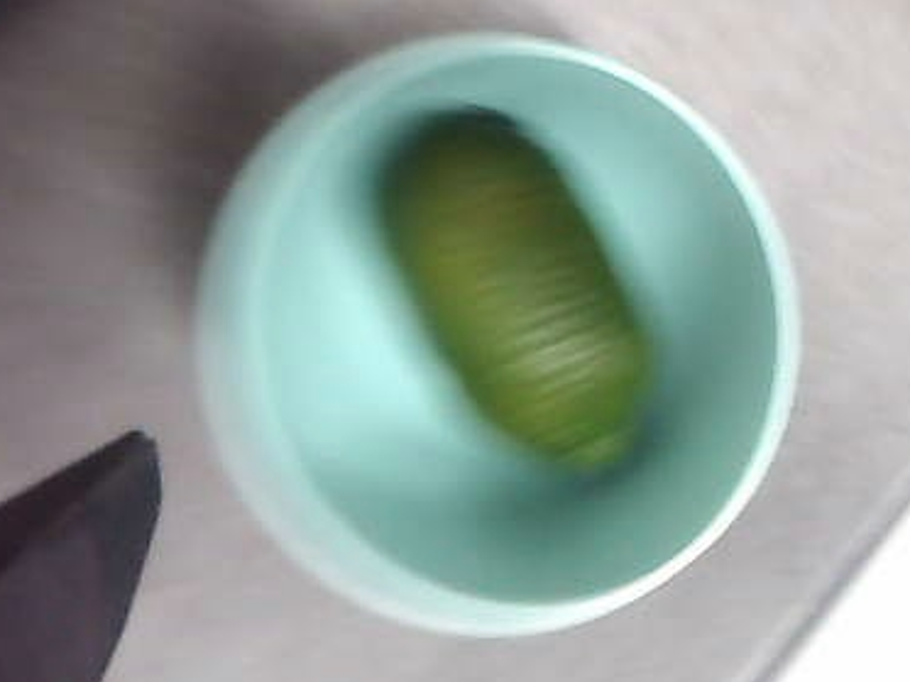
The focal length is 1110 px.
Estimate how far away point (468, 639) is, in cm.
27.3
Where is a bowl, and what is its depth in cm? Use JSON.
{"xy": [739, 311], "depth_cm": 25.6}
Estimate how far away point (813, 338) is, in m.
0.301
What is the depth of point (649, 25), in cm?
29.7
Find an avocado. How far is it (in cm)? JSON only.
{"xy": [514, 292], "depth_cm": 23.9}
